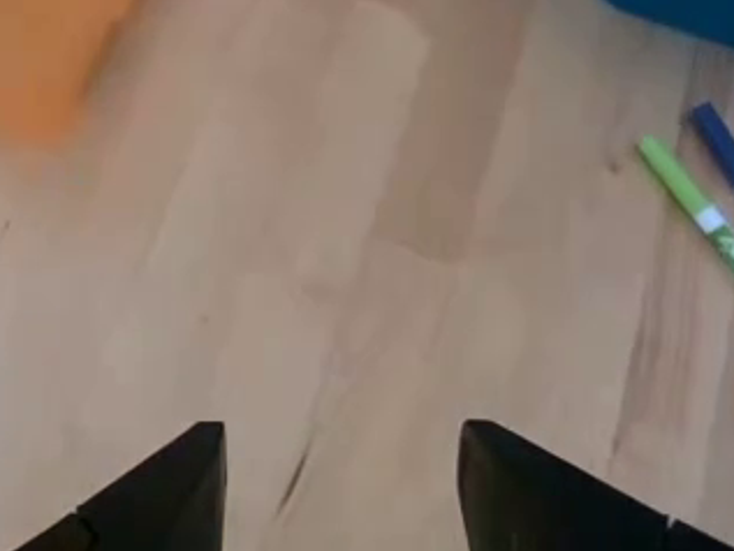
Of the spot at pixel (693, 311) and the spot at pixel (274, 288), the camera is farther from the spot at pixel (693, 311).
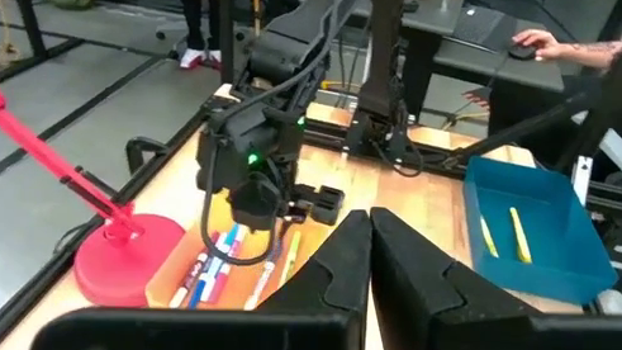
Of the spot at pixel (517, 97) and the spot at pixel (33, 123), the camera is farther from the spot at pixel (33, 123).
